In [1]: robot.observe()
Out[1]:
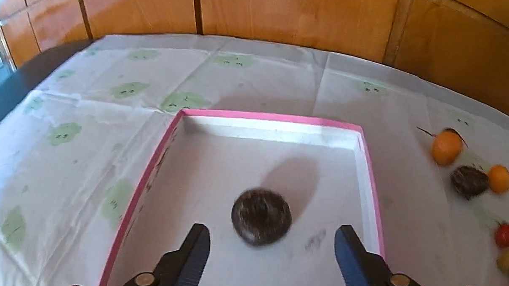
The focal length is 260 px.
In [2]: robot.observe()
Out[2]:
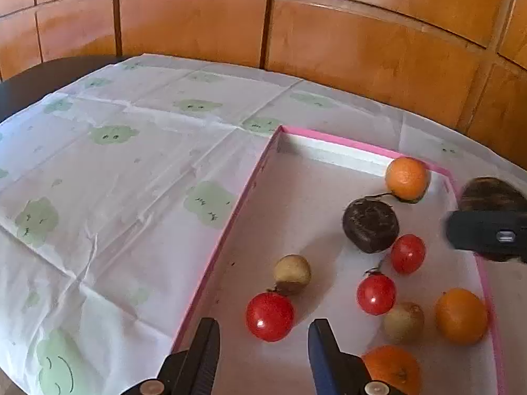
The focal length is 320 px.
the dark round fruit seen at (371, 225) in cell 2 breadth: 2 in
